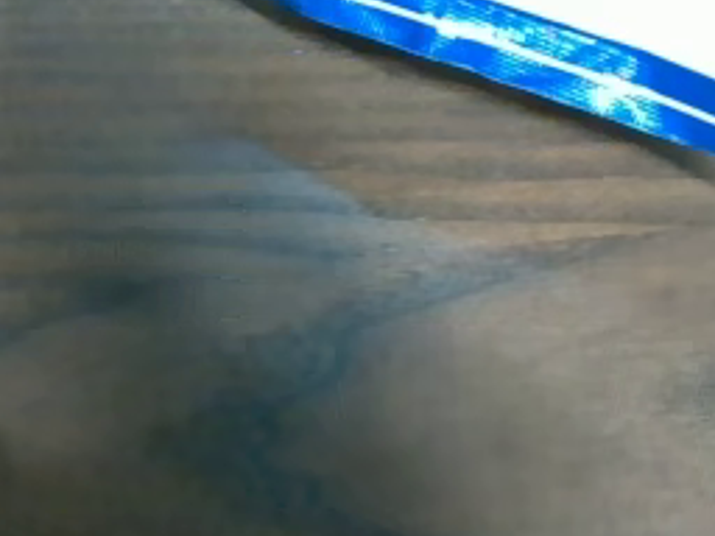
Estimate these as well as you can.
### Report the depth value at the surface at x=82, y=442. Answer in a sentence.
Relative to the camera, the surface at x=82, y=442 sits at a depth of 16.4 cm.

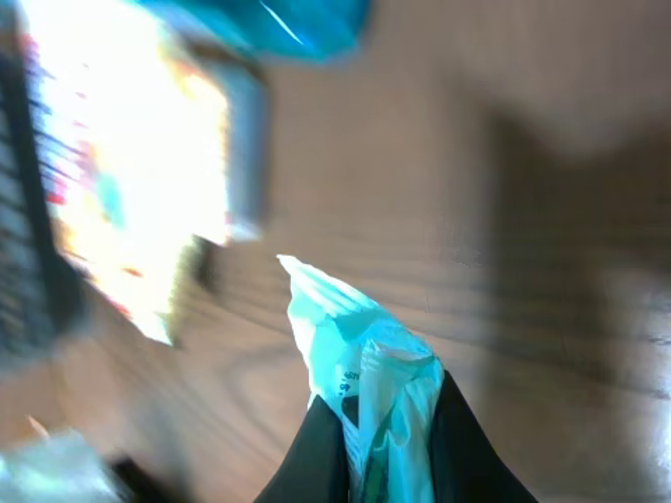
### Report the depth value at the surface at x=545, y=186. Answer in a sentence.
Relative to the camera, the surface at x=545, y=186 sits at a depth of 11.7 cm.

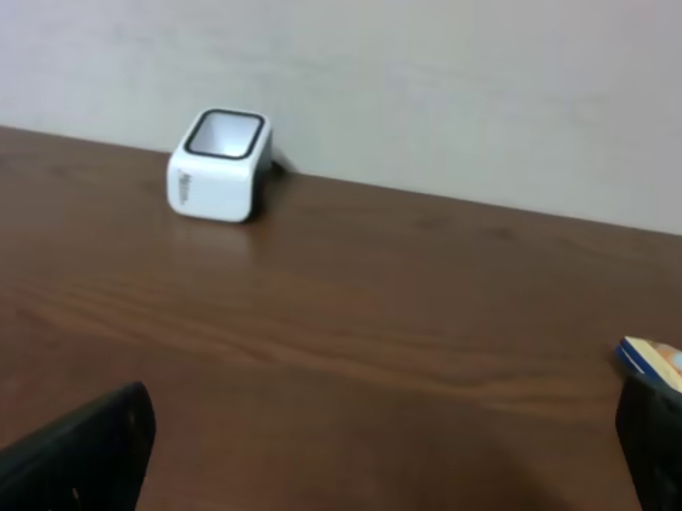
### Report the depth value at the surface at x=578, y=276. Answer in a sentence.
Relative to the camera, the surface at x=578, y=276 sits at a depth of 46.2 cm.

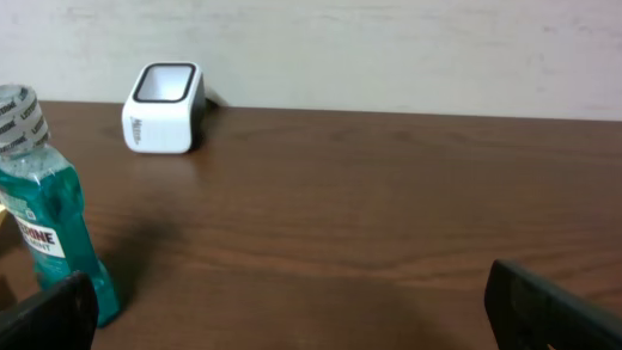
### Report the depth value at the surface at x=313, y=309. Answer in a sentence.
Relative to the camera, the surface at x=313, y=309 sits at a depth of 29.4 cm.

